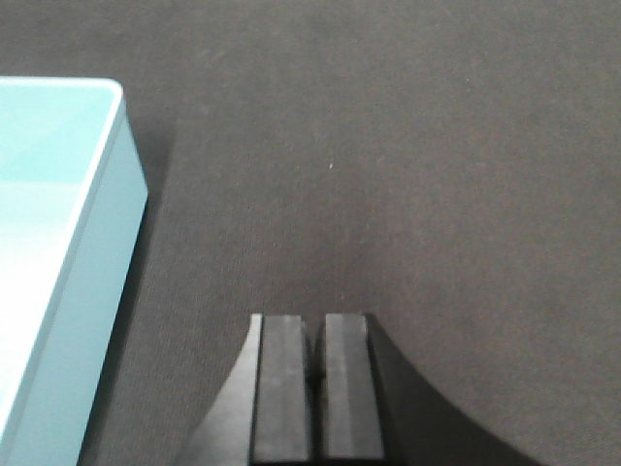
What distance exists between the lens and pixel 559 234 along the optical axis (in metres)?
0.370

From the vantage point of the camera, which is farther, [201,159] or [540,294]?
[201,159]

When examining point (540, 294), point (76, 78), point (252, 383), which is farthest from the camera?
point (76, 78)

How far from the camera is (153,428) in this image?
290mm

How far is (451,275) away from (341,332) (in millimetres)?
263

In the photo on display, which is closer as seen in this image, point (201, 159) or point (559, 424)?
point (559, 424)

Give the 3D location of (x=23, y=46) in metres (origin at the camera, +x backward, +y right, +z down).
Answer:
(-0.507, -0.301, -0.182)

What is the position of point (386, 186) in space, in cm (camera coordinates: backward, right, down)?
(-39.4, 6.4, -2.6)

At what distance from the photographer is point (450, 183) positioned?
1.301ft

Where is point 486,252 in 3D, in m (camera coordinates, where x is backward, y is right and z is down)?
(-0.361, 0.134, 0.026)

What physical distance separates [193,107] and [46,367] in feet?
0.931

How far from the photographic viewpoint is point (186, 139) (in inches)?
16.70

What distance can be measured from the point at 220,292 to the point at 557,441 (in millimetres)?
233

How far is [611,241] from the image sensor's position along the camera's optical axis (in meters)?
0.366

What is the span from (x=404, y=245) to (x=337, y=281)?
6.0 cm

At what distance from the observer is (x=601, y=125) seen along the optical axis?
43.3 centimetres

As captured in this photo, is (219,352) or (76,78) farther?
(76,78)

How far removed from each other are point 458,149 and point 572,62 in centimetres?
17.6

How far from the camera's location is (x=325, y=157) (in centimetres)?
41.3

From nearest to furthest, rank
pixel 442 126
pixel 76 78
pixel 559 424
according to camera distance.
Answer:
1. pixel 559 424
2. pixel 442 126
3. pixel 76 78

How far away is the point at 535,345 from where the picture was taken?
321mm

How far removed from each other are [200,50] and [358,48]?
0.540 feet

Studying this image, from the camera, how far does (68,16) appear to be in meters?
0.534
